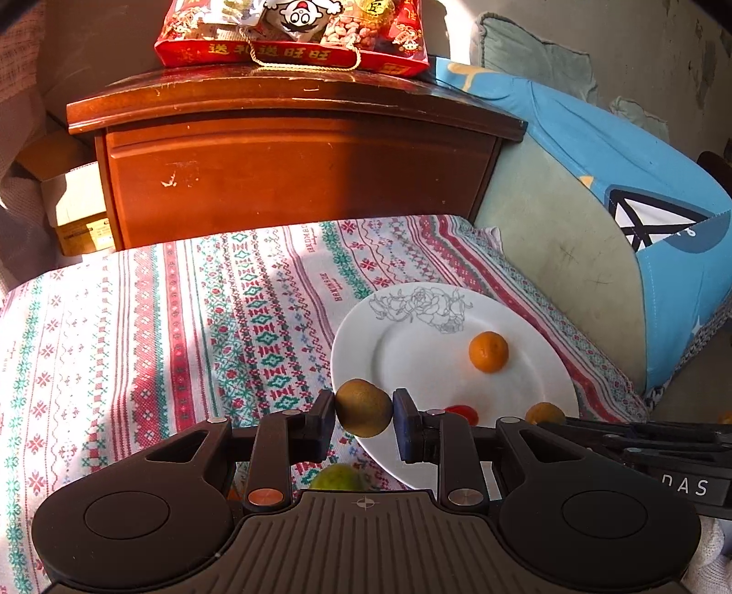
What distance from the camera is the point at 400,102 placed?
10.89 inches

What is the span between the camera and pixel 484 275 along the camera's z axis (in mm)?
360

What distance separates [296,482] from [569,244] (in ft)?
1.153

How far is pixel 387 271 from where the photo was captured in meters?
0.334

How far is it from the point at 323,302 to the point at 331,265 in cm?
5.6

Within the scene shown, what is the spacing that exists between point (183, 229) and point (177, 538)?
0.321 m

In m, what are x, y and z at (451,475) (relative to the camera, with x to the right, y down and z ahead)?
(0.019, 0.036, 0.068)

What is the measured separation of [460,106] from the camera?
29.8 cm

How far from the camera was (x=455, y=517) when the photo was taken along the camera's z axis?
54mm

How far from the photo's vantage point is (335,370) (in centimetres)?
22.1

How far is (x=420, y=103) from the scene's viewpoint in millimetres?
283

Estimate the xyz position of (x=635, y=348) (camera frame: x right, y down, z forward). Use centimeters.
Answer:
(26.8, 3.3, 26.4)

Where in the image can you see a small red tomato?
[462,412]

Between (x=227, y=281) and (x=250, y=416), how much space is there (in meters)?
0.132

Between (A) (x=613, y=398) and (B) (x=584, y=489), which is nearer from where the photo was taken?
(B) (x=584, y=489)

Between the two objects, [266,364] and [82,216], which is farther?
[82,216]

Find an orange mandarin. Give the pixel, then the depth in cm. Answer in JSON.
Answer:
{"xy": [488, 350], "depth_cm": 24.5}

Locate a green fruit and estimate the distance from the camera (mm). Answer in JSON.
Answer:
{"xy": [336, 478], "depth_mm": 161}

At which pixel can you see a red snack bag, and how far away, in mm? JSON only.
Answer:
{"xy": [293, 32], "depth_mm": 338}

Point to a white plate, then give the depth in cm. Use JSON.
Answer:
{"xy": [411, 347], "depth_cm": 26.5}

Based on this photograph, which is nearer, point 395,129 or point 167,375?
point 167,375

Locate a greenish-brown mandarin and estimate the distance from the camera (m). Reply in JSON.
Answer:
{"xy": [363, 406], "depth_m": 0.140}

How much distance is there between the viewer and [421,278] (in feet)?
1.106
